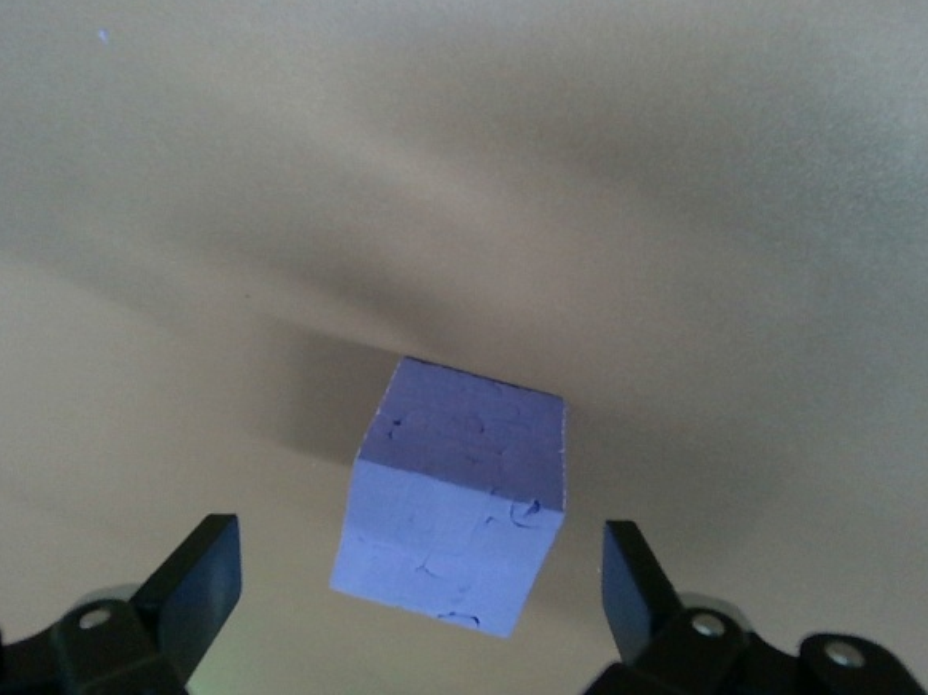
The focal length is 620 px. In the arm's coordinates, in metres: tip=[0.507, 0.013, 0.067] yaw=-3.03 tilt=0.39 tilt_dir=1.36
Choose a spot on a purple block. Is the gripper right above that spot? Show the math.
Purple block: pixel (458, 486)
Going straight down, the gripper lands at: (433, 506)
Gap right in the image ≈ 0.008 m
Gap up in the image ≈ 0.007 m
Image right, in the arm's axes = (cos(yaw), sin(yaw)) = (cos(-3.03), sin(-3.03)) = (-0.994, -0.111)
Image up, in the arm's axes = (-sin(yaw), cos(yaw)) = (0.111, -0.994)
Move = gap right × image right + gap up × image up = 0.008 × (-0.994, -0.111) + 0.007 × (0.111, -0.994) = (-0.007, -0.008) m
Goal = tip + move = (0.507, 0.013) + (-0.007, -0.008) = (0.500, 0.005) m
Distance to move = √((-0.007)² + (-0.008)²) = 0.011 m
Lined up (within 0.02 m)? 0.011 < 0.02, so yes
